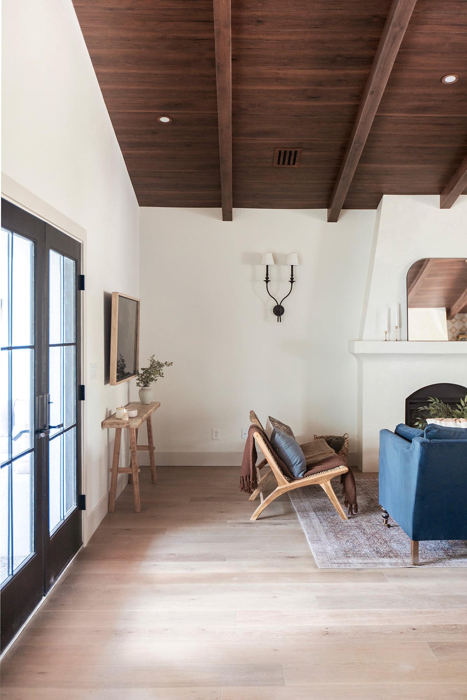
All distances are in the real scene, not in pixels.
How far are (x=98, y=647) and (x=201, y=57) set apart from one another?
149 inches

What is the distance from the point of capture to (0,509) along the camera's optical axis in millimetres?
2086

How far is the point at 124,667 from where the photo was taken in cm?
205

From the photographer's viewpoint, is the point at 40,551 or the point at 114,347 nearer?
the point at 40,551

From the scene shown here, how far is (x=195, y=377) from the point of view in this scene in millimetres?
5273

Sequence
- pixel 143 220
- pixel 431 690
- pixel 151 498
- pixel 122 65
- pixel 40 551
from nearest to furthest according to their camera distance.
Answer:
pixel 431 690
pixel 40 551
pixel 122 65
pixel 151 498
pixel 143 220

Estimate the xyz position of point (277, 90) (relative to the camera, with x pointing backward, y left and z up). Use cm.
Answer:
(-369, -35, 206)

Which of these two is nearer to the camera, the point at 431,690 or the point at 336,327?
the point at 431,690

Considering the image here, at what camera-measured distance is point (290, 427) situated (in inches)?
199

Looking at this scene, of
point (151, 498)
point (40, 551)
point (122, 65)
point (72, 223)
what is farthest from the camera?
point (151, 498)

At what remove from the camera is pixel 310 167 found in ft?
15.0

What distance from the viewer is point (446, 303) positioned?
5.05m

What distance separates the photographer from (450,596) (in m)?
2.62

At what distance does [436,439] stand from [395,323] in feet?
7.68

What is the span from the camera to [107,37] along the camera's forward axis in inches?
131

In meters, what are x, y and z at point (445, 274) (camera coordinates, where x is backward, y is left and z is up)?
(-5.03, -2.30, 0.82)

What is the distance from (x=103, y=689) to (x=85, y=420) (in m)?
1.73

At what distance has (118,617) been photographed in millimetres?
2418

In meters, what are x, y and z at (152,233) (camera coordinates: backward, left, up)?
(-5.24, 0.92, 1.31)

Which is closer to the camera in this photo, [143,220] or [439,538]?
[439,538]

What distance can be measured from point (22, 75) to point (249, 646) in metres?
2.95

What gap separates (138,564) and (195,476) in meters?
1.93

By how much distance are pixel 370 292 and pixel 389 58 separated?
2.36m
